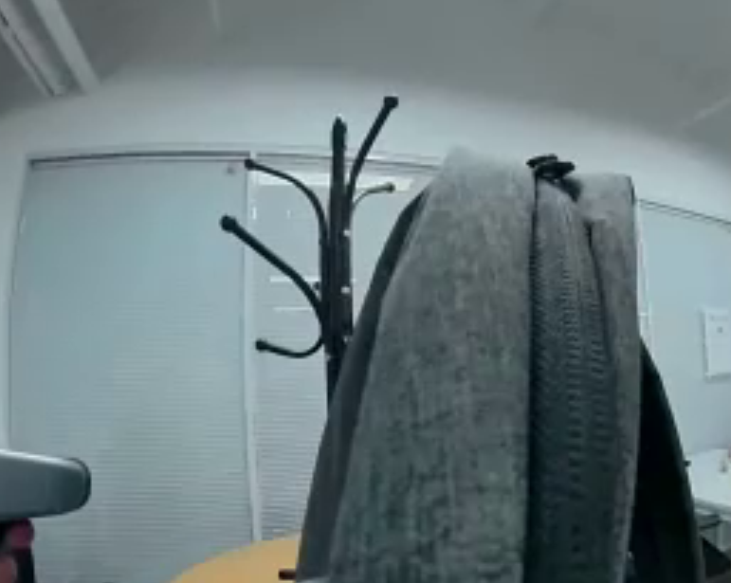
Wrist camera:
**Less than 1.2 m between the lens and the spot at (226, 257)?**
nope

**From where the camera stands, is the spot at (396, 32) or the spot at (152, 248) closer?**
the spot at (152, 248)

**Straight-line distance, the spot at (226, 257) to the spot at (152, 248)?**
0.31 m

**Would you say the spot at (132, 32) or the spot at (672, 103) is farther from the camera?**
the spot at (672, 103)

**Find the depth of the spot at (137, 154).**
1.79 m

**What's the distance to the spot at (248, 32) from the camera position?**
1.97 m

